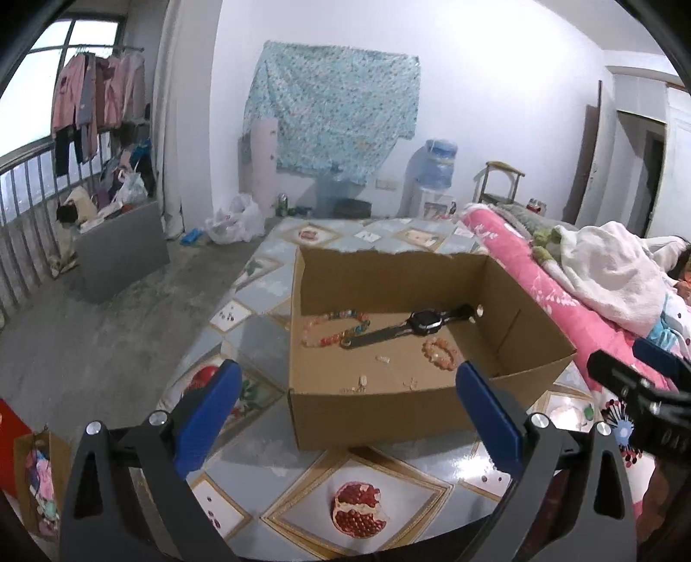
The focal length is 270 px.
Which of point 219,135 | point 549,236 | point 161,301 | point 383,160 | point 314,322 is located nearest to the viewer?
point 314,322

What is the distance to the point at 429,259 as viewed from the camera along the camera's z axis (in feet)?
1.23

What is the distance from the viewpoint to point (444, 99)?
1563 mm

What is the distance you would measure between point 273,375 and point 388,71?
215.0 cm

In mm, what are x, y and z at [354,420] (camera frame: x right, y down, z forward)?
(7, 103, 195)

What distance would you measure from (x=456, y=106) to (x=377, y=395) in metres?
2.23

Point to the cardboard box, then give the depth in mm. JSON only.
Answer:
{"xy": [406, 411], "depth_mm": 194}

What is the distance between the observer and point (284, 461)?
0.711 ft

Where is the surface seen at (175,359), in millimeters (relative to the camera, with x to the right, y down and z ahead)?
(-635, 252, 824)

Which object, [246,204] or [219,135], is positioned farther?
[246,204]

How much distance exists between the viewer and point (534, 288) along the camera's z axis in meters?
0.49

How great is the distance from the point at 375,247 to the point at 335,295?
0.26 metres

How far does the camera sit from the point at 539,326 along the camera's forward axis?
0.881 feet

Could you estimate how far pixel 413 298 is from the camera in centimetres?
40.9

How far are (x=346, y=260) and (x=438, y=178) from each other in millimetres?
1773

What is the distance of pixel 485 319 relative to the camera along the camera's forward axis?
0.39 m

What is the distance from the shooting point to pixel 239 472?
0.650 ft

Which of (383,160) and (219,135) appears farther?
(383,160)
